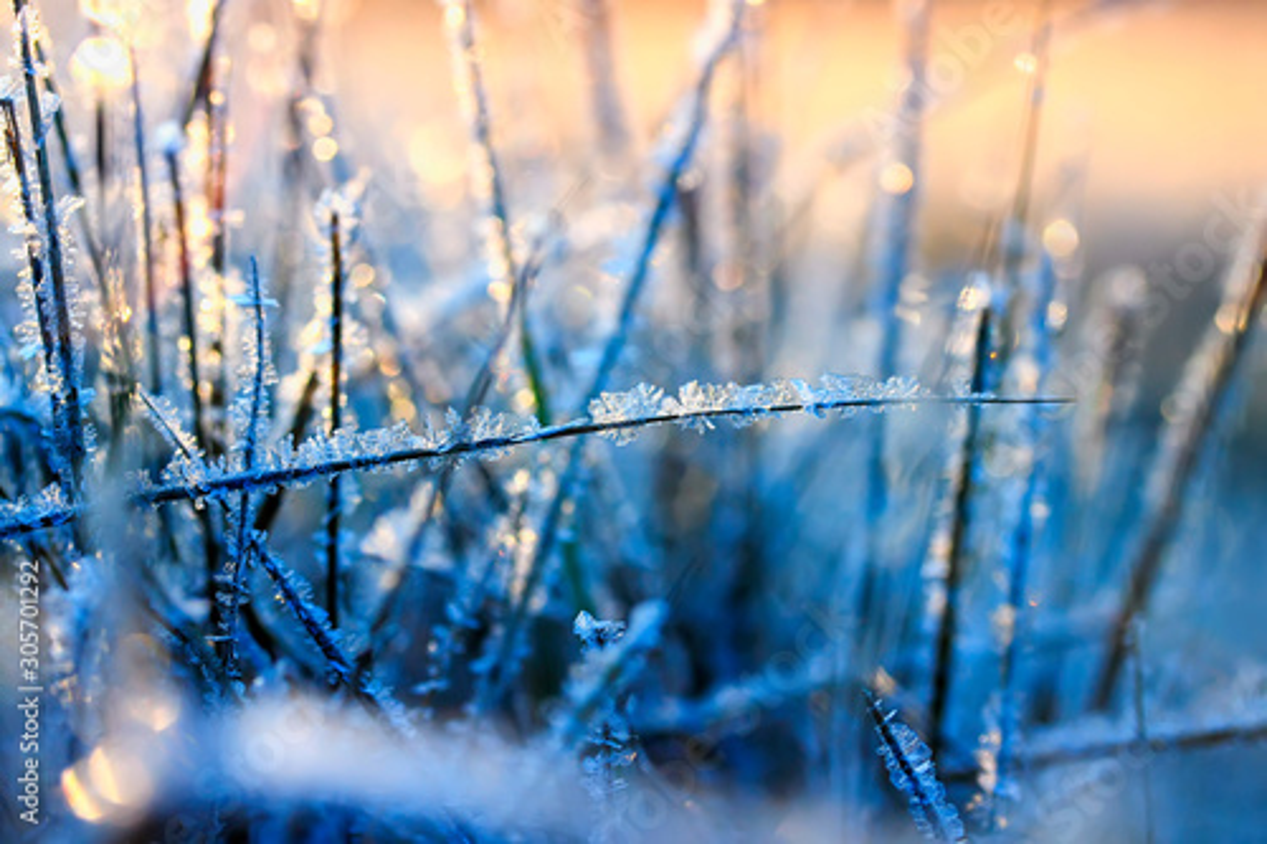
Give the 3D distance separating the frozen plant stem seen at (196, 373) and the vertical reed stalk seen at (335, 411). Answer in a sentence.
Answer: The vertical reed stalk seen at (335, 411) lies at a distance from the frozen plant stem seen at (196, 373) of about 13mm.
